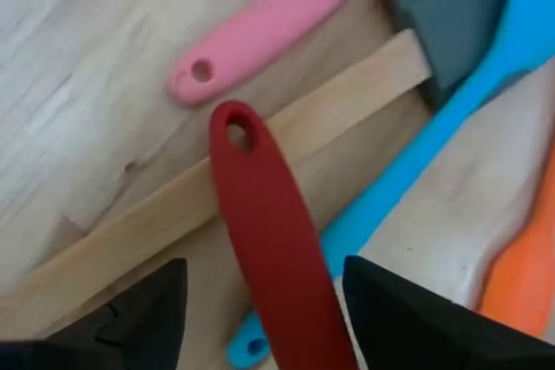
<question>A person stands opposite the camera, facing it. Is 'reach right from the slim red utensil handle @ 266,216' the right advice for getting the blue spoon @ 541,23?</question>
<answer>no</answer>
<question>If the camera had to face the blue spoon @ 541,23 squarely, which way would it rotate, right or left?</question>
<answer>right</answer>
